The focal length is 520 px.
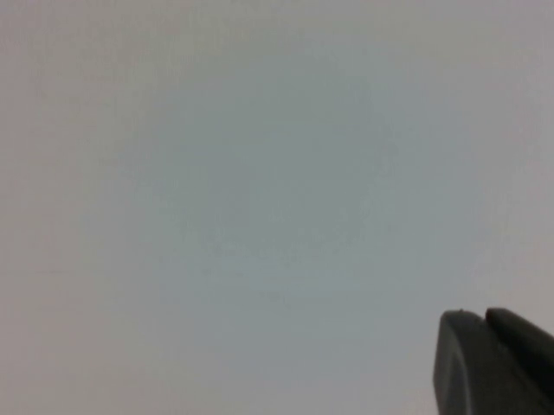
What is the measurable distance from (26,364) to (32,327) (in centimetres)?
3.5

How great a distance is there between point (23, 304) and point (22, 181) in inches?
4.11

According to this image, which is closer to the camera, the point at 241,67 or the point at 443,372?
the point at 443,372

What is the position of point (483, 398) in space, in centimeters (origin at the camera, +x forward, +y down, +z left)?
(7.6, 2.7, -3.0)

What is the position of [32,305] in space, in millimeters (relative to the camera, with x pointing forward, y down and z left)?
(433, 75, 198)

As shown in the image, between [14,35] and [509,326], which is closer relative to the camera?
[509,326]

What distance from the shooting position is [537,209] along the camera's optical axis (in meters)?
0.401

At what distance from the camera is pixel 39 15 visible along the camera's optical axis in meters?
0.367

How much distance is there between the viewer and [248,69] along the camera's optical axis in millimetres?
369

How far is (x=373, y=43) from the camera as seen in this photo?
36.3cm

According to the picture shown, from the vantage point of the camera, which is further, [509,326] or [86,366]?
[86,366]

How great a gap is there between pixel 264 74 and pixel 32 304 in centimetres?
26.6

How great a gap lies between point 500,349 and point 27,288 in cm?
41.6

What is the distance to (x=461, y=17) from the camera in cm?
35.7

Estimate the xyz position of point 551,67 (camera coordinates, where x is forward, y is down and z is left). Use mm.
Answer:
(370, -103, -196)

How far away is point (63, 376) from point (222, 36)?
1.017ft

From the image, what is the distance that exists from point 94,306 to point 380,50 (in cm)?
29.9

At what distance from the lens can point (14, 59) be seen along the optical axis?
1.234ft

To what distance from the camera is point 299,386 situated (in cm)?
44.3

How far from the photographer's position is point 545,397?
3.09 inches

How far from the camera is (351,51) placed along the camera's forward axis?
0.365 metres
